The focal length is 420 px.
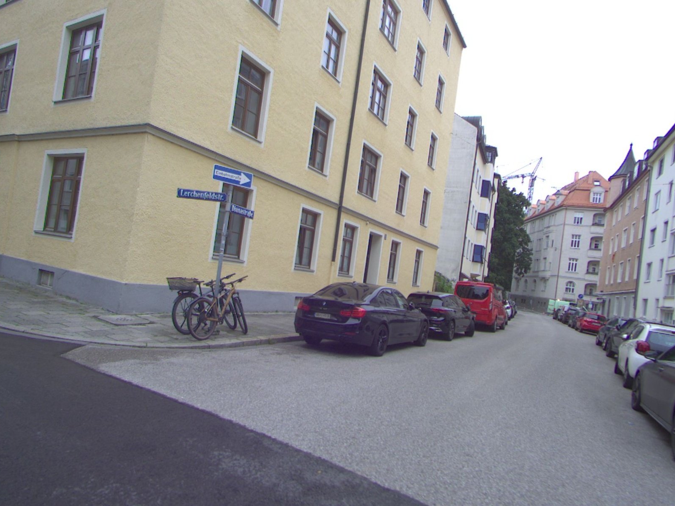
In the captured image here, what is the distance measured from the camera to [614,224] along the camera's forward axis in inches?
1946

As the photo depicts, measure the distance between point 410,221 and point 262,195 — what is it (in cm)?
1168

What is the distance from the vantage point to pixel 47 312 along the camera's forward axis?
8.02 m

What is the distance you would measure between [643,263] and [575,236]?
131 ft

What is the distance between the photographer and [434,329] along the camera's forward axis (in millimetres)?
12624

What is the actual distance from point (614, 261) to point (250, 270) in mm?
48089

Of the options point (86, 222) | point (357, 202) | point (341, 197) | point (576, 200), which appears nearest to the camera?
point (86, 222)

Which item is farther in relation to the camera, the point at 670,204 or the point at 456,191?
the point at 456,191

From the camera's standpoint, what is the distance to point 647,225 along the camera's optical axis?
1368 inches

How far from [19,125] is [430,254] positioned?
66.6 ft

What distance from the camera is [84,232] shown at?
32.1ft

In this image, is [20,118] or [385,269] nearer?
[20,118]

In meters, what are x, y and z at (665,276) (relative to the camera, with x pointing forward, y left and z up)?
(28.61, -22.68, -1.55)

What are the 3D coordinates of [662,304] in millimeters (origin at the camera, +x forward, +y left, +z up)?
(28574, -22452, -3441)

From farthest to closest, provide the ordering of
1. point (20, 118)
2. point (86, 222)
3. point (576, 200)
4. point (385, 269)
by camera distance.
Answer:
point (576, 200)
point (385, 269)
point (20, 118)
point (86, 222)

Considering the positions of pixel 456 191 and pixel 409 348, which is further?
pixel 456 191

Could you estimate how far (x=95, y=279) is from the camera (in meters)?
9.23

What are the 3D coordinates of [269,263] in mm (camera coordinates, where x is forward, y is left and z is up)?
(12706, 2060, -320)

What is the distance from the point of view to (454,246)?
36.0 m

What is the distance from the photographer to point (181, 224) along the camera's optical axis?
989 centimetres

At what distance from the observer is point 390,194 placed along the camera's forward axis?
19576 millimetres

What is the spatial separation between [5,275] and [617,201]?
55167 mm

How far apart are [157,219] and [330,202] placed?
6944mm
